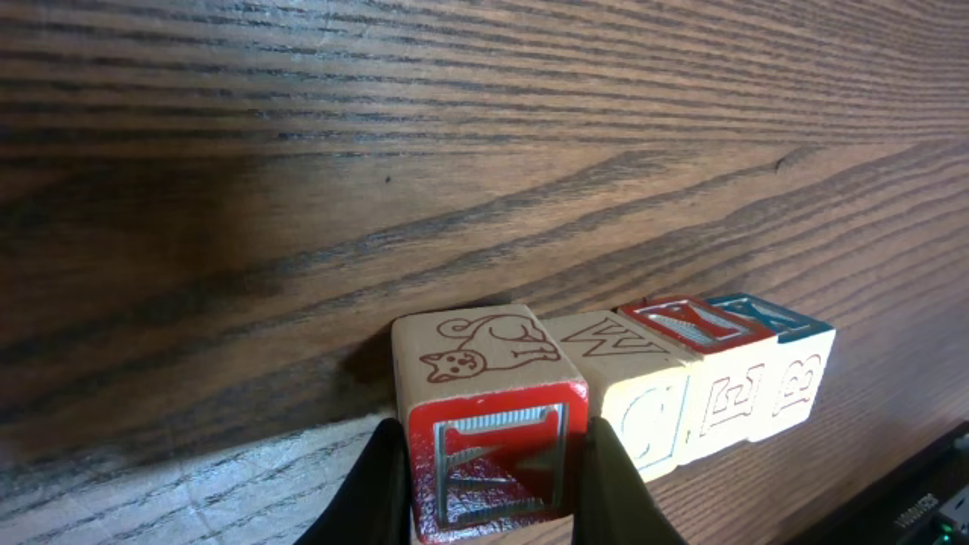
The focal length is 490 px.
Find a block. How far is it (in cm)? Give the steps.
Location: (492, 388)
Edges: (407, 432), (587, 405)
Size in the image = √((587 - 407)² + (432 - 405)²) = 182 px
Physical size ≈ 3.0 cm
Distance from the camera = focal length · physical size / size in the image = 490 · 3.0 / 182 = 8.1 cm
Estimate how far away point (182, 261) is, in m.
0.079
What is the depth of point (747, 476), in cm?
21.0
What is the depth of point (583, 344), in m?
0.114
